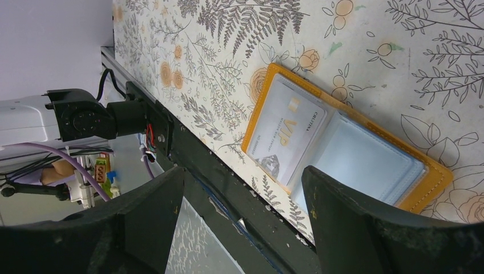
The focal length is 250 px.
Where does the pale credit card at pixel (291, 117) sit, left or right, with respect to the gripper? Right.
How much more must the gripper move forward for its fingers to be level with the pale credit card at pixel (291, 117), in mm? ~69 mm.
